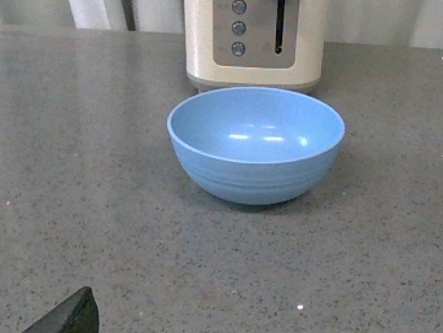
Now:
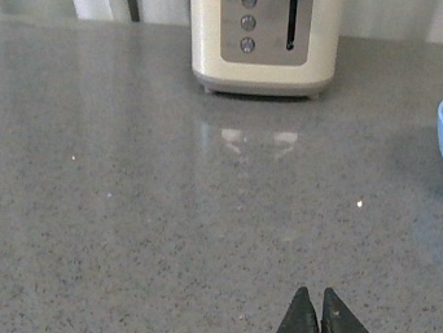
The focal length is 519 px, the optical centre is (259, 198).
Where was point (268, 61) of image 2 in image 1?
[258, 64]
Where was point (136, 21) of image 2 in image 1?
[132, 30]
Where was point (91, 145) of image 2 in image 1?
[92, 144]
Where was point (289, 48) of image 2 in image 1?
[278, 52]
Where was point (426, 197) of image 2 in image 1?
[406, 186]
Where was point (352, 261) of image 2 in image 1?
[337, 242]
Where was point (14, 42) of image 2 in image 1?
[16, 50]
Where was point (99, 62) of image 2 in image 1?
[97, 68]
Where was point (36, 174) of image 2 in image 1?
[41, 170]
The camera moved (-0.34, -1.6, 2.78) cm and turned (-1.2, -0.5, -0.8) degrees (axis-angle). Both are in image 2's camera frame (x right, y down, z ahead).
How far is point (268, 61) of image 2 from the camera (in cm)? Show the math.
In image 1: (258, 64)
Lens distortion: small
Without the rotation = (258, 64) rotated by (1.2, 0.5, 0.8) degrees = (264, 52)
Shift in y = 52 − 61 = -9 px, too small to triangulate
Depth ≈ 50.8 cm
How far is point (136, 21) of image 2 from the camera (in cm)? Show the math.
In image 1: (132, 30)
Lens distortion: small
Without the rotation = (132, 30) rotated by (1.2, 0.5, 0.8) degrees = (138, 17)
Shift in y = 17 − 21 = -4 px, too small to triangulate
Depth ≈ 77.5 cm
